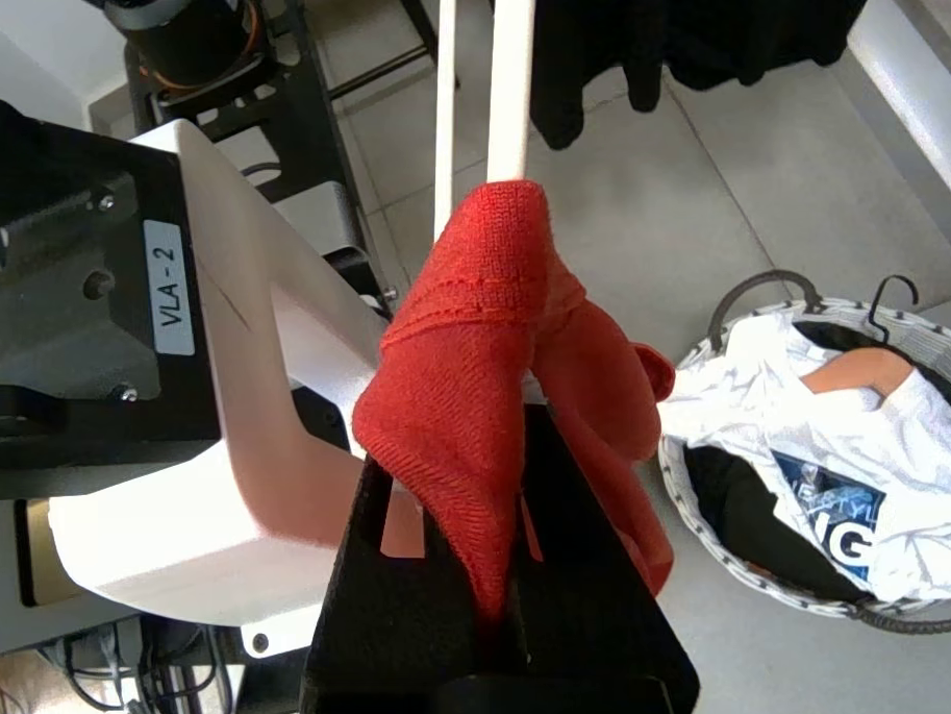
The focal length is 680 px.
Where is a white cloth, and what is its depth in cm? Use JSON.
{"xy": [930, 509], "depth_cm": 67.0}
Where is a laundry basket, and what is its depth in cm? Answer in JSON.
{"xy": [925, 340], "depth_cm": 76.2}
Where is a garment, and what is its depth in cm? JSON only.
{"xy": [722, 40], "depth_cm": 65.3}
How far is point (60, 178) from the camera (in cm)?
18.6
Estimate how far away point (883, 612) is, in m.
0.69
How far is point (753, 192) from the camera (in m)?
1.18
